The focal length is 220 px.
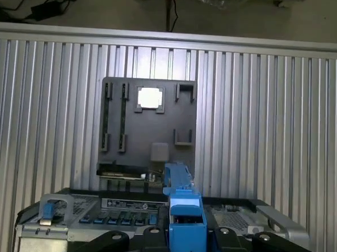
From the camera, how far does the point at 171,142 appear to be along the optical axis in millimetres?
478

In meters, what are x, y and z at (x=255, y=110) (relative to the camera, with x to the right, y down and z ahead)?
(0.194, -0.034, 0.499)

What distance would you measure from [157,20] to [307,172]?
3.961ft

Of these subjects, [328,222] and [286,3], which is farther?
[286,3]

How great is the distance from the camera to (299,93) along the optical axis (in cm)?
50.6

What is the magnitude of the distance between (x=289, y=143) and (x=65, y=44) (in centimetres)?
54.4

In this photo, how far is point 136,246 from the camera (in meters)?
0.092

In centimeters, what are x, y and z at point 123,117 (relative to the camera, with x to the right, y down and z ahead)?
(-9.4, -1.8, 47.3)

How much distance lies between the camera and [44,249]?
0.303m

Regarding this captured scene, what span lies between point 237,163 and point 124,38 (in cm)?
37.5

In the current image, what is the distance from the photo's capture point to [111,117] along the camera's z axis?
47.5 cm

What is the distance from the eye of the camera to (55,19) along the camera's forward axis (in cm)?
132.7

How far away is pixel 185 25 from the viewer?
136.8 cm

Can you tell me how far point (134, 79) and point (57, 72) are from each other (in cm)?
16.8

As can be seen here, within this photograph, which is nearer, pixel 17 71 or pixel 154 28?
pixel 17 71

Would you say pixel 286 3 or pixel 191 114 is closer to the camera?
pixel 191 114

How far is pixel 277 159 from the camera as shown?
49.1cm
